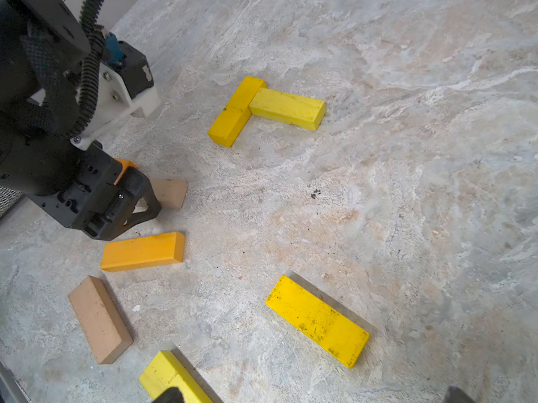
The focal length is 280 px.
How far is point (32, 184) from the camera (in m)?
0.217
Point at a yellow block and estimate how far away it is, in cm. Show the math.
Position in the image: (308, 313)
Edge pixels: (272, 291), (360, 351)
Span in pixels = √((360 − 272)² + (351 − 291)²) = 107 px
Actual span ≈ 9.0 cm
Distance = focal length × actual span ÷ span in pixels = 280 × 9.0 ÷ 107 = 23.6 cm
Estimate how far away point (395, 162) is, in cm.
28.5
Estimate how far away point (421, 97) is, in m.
0.305
